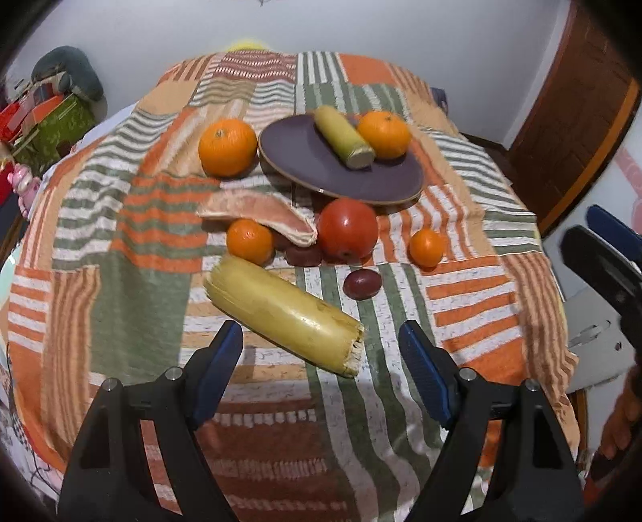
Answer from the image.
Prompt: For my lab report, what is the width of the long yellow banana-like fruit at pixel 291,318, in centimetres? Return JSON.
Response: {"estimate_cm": 3.6}

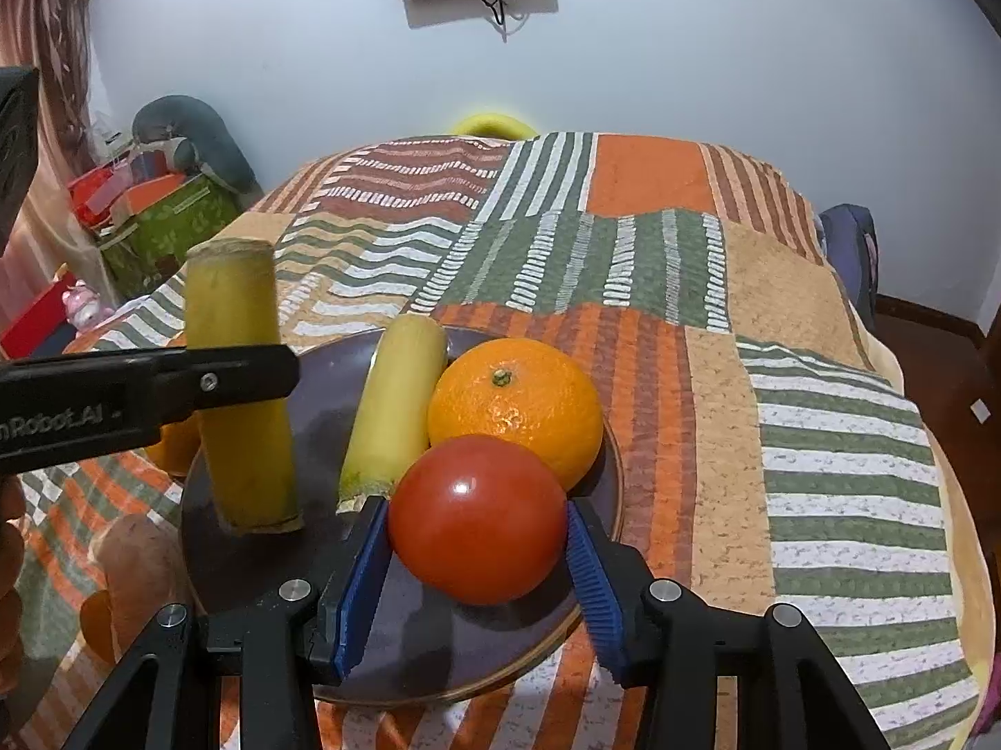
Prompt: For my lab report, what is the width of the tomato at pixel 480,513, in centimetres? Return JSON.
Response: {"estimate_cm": 4.5}

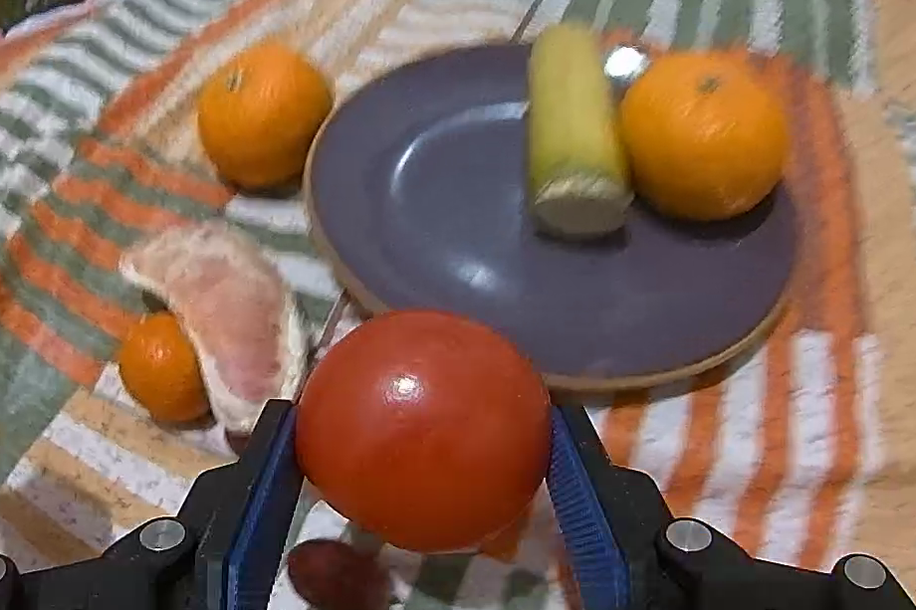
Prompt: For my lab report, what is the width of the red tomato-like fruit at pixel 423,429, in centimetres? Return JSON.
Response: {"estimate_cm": 4.5}

